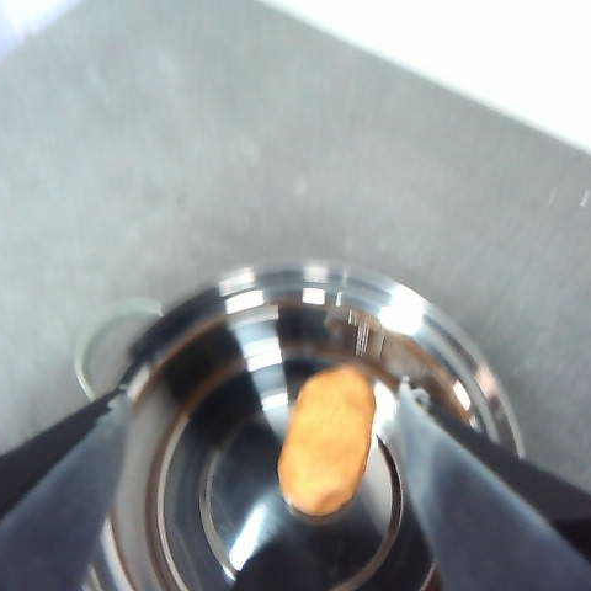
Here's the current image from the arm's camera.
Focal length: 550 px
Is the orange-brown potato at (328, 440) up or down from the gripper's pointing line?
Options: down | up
down
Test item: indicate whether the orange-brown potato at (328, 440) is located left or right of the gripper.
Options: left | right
right
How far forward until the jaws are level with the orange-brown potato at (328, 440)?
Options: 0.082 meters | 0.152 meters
0.152 meters
